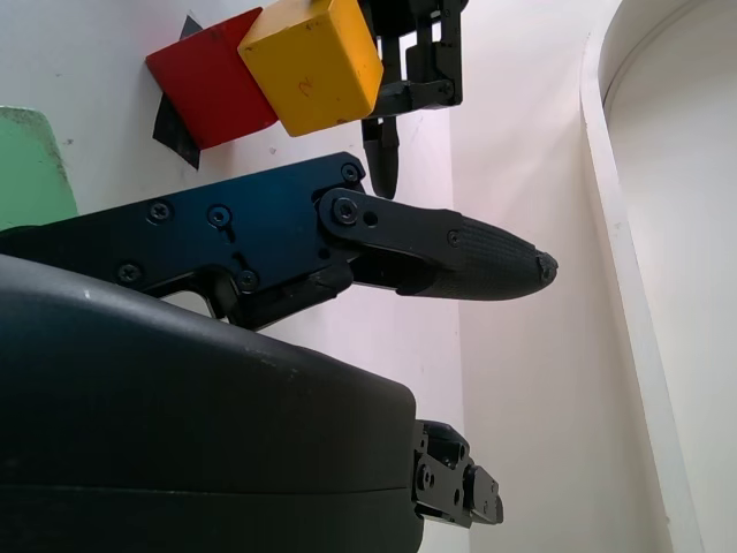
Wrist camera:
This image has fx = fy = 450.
For this image, determine the depth of point (28, 161). Give it in m.
=> ~0.110 m
Distance of point (299, 77) relative to point (595, 144), in m?
=> ~0.650 m
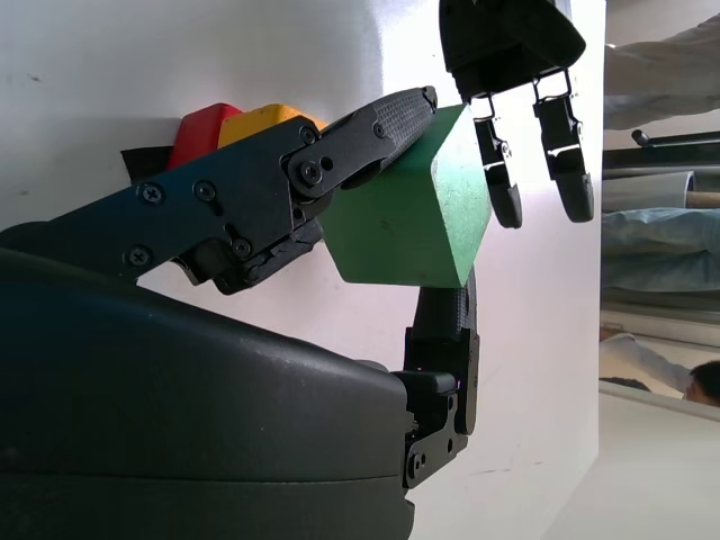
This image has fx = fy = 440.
For this image, determine the depth of point (563, 416). Give it in m.
=> ~0.613 m
Distance of point (69, 152) relative to point (563, 416), in m?
=> ~0.635 m
